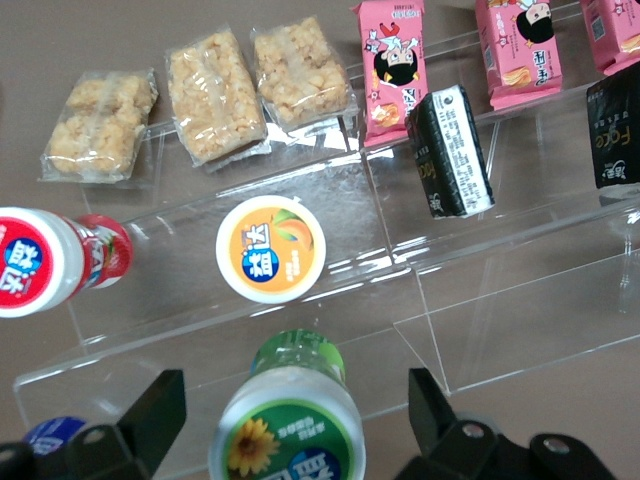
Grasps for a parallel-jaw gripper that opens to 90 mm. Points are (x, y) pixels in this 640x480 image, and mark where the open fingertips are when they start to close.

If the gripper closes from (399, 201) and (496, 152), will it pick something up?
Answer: Yes

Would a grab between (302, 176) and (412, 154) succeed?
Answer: No

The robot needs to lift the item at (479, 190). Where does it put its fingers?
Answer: [[400, 175], [479, 128]]

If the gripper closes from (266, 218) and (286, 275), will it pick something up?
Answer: No

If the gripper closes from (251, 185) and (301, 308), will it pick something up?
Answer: Yes

